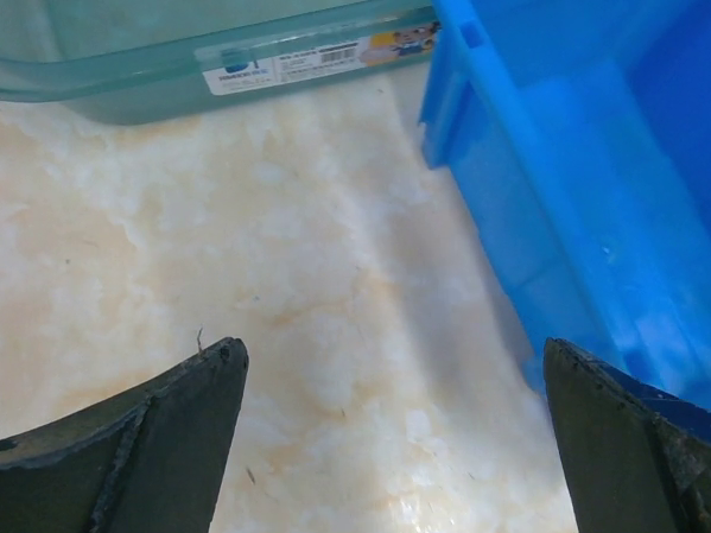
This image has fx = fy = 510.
[request] Is the strip of image to the left of the blue bin at x=659, y=129 narrower than the strip to its right?
[reply] No
[request] Is it true that the part of the blue bin at x=659, y=129 is anywhere but the left half of the image?
[reply] Yes
